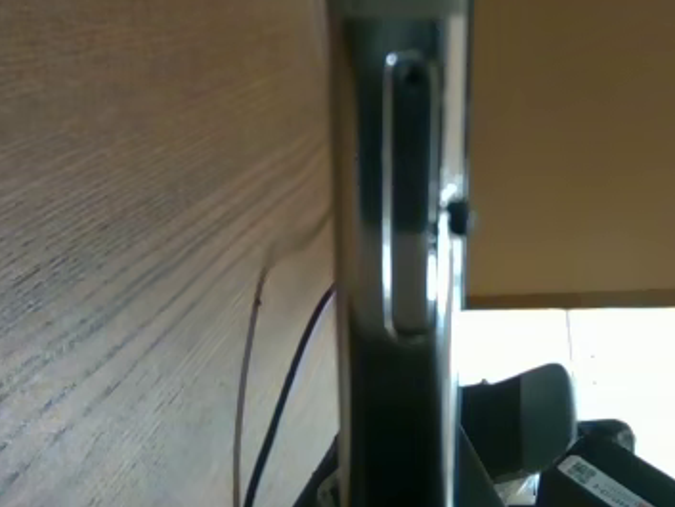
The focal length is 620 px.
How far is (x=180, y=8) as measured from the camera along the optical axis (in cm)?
27.3

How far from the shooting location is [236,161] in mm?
307

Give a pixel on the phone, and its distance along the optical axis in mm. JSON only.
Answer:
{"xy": [398, 171], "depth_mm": 55}

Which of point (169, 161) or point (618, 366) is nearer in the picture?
point (169, 161)

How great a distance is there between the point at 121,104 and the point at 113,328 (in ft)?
0.259

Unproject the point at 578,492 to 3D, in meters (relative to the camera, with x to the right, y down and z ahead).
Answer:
(0.070, 0.069, 0.175)

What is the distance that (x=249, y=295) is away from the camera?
0.308m

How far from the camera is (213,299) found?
0.909 feet

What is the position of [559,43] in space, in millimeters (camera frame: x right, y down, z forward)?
(277, -263, 737)

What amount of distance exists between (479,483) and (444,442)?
0.046 ft

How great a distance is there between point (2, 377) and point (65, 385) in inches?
0.88

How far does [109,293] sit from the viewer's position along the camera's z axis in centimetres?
21.6

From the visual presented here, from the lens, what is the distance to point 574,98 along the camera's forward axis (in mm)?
763

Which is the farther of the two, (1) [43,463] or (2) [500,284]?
(2) [500,284]

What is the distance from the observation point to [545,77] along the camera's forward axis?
2.496ft

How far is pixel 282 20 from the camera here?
381mm

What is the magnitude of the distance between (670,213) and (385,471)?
0.875 metres

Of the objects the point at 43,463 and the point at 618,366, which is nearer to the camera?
the point at 43,463
